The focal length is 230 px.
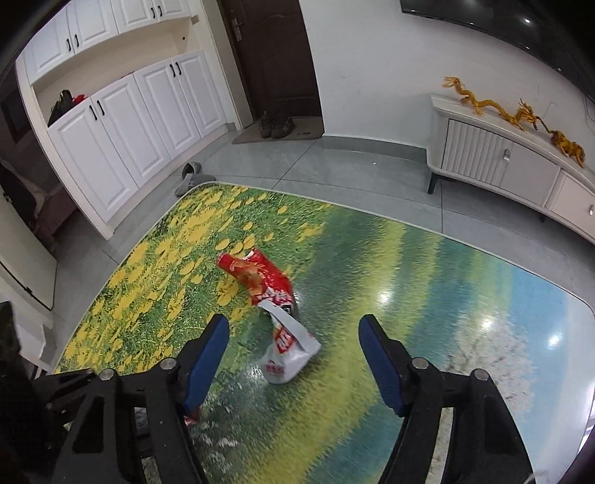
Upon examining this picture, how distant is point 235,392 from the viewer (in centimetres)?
13.1

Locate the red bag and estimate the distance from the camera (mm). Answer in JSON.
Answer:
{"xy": [260, 277], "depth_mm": 149}

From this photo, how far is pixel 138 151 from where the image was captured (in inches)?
48.01

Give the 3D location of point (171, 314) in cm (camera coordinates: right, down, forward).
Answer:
(-10.9, 4.9, 18.0)

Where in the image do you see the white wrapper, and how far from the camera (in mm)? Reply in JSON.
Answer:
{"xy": [288, 352], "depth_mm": 117}

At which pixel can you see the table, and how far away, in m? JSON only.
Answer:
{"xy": [427, 334], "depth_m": 0.128}

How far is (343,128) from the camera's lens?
1131mm

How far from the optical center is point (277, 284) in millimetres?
149

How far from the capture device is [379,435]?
9.8 centimetres

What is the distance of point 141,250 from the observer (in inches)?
9.91

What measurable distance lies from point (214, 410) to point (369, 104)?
50.66 inches

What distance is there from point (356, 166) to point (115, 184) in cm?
154.0

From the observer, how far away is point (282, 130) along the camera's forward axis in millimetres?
1467

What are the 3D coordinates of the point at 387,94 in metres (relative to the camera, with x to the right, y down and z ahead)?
(0.458, -0.812, 0.835)

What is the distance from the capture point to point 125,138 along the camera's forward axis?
1.075 meters

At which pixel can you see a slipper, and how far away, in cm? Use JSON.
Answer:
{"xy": [190, 179], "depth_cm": 122.9}

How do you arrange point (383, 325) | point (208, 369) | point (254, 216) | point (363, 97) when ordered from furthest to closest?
point (363, 97) > point (254, 216) > point (383, 325) > point (208, 369)

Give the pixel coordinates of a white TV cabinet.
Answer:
(494, 163)

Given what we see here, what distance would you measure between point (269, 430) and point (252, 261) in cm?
11.8

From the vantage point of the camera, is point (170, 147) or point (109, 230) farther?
point (170, 147)

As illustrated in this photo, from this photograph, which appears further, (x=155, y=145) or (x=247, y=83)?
(x=247, y=83)

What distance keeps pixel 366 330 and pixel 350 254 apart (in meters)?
0.091
